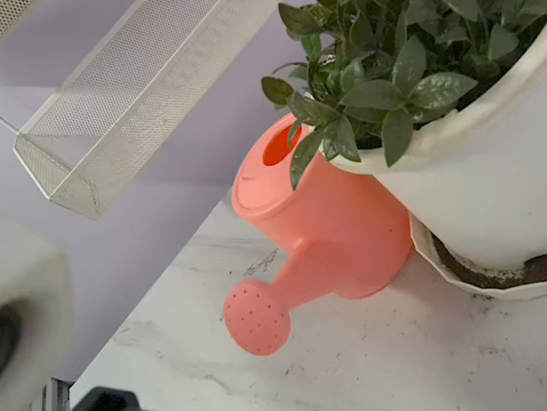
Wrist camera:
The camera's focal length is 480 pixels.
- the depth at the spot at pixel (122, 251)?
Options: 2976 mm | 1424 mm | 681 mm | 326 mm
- 681 mm
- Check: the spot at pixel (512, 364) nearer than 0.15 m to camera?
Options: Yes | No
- No
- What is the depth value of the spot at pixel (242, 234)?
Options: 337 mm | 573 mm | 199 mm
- 573 mm
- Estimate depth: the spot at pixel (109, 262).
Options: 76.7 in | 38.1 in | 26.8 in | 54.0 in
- 26.8 in
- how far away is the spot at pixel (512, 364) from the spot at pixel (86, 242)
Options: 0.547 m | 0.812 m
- 0.547 m
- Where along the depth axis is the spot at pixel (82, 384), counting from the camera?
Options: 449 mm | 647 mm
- 647 mm
